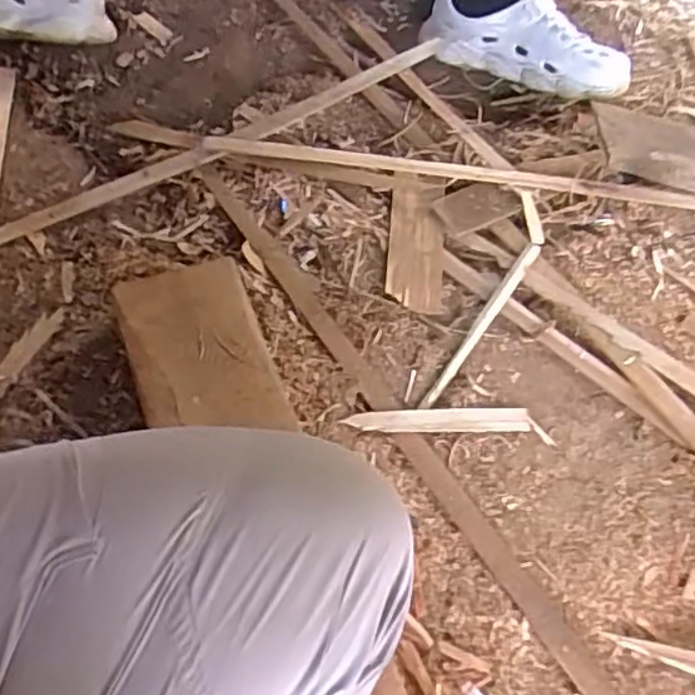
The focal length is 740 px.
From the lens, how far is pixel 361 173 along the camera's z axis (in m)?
0.84

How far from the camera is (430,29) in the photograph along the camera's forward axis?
972 mm

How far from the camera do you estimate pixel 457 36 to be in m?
0.92

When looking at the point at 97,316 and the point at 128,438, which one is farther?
the point at 97,316

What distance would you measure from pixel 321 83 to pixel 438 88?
0.529 feet

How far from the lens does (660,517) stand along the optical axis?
67.3cm

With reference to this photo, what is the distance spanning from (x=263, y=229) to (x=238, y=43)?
1.114ft

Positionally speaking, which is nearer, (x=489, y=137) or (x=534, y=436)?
(x=534, y=436)

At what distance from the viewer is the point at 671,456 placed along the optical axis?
0.70 metres

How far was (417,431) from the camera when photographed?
69.8cm

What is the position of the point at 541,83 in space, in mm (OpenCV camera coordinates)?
(247, -337, 926)

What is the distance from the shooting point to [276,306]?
76.1cm

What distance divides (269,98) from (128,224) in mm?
244

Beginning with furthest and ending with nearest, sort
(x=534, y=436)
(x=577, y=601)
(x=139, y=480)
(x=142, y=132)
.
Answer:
1. (x=142, y=132)
2. (x=534, y=436)
3. (x=577, y=601)
4. (x=139, y=480)

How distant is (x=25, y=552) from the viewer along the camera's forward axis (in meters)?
0.36

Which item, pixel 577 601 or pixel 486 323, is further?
pixel 486 323

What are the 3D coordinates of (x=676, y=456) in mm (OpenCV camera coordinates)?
(314, 104, 698)

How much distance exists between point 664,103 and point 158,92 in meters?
0.65

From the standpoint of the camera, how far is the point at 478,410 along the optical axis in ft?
2.33

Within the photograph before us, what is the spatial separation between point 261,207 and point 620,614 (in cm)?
54.4

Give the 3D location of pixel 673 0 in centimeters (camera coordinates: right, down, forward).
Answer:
(50.8, -54.2, 112.0)

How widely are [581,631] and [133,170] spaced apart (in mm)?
660

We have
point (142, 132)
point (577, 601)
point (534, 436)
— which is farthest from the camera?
point (142, 132)
